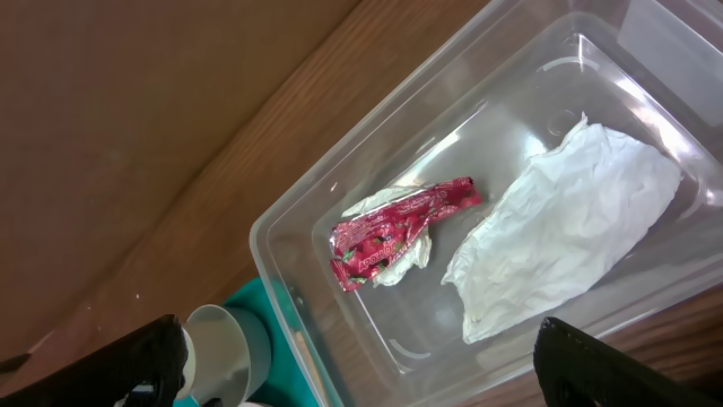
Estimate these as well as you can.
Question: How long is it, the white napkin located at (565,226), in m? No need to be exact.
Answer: I'd guess 0.18 m.

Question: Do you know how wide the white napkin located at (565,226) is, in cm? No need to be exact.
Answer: Something like 9 cm.

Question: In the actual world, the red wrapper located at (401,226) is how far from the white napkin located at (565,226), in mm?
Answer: About 123 mm apart.

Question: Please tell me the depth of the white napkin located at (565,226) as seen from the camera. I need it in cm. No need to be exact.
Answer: It's 27 cm away.

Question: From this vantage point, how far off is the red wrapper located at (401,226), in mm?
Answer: The depth is 309 mm.

